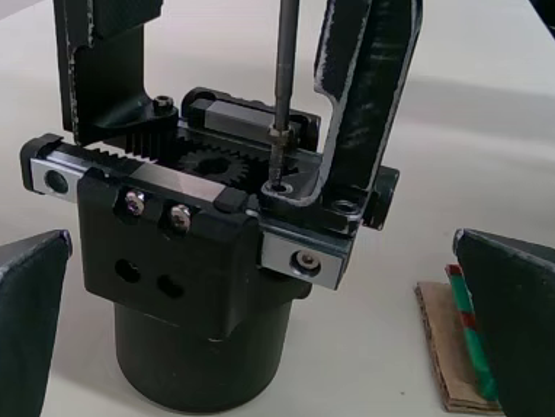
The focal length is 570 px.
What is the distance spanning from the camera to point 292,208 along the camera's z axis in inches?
4.31

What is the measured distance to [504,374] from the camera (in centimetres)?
8.7

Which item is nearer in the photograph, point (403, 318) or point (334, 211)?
point (334, 211)

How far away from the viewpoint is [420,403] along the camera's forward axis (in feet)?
0.524

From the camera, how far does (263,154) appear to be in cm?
13.6

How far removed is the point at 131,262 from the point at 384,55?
0.060m

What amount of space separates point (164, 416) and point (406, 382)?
0.068m

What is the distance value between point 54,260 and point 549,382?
0.238ft

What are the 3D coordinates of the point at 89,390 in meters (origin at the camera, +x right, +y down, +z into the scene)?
(-0.050, 0.048, 0.147)

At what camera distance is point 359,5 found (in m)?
0.090

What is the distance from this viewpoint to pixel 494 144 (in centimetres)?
30.3

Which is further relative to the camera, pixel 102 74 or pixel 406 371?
pixel 406 371

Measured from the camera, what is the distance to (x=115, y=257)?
11.2cm

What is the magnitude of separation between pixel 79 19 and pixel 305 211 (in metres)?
0.056

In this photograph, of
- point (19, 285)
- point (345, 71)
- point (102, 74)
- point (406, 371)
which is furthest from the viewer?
point (406, 371)

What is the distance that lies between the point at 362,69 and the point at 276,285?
4.8 cm

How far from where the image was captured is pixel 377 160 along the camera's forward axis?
0.105 metres

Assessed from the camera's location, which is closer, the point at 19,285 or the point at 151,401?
the point at 19,285

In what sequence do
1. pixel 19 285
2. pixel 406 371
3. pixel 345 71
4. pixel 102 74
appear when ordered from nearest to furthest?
pixel 19 285 → pixel 345 71 → pixel 102 74 → pixel 406 371

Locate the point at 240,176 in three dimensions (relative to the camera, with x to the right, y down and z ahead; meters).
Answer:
(-0.008, -0.007, 0.125)

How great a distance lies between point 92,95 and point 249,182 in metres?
0.039

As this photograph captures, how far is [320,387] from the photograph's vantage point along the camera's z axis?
159 mm

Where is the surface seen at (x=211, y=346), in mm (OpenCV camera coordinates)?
(-15, 31, 130)
